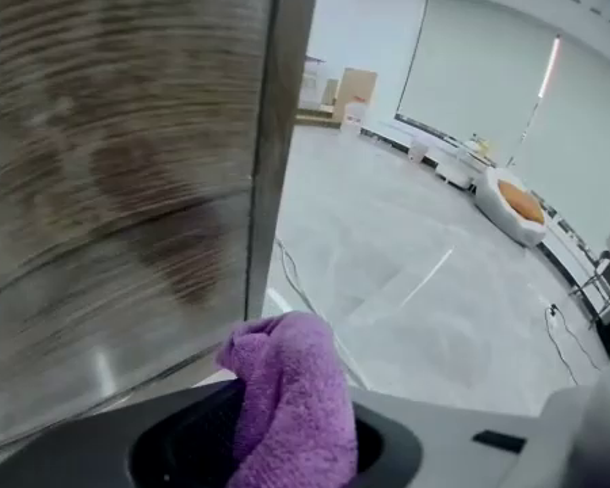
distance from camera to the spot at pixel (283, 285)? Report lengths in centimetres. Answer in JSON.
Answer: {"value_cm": 52.6}
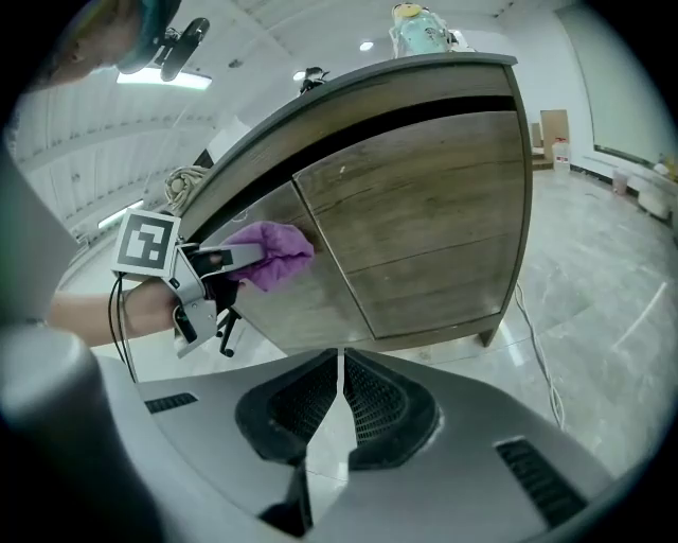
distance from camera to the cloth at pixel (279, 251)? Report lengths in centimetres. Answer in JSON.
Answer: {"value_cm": 24.2}
